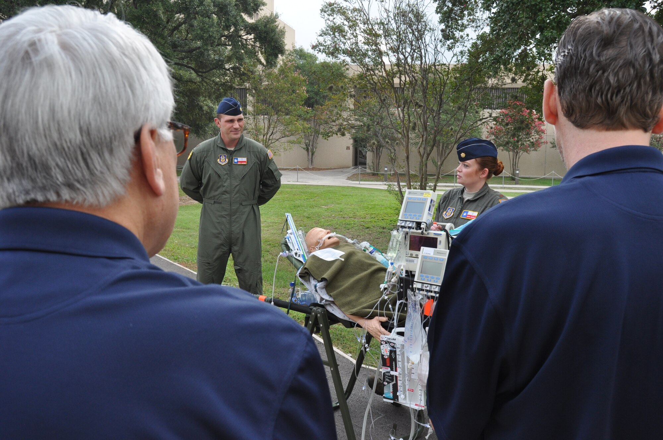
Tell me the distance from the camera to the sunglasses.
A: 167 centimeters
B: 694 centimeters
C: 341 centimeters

A

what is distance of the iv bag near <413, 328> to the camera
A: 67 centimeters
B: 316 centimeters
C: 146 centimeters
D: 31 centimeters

B

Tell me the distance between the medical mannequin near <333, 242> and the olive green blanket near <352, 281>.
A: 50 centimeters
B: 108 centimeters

A

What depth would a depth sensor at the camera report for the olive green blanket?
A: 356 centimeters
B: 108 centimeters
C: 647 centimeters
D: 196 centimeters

A

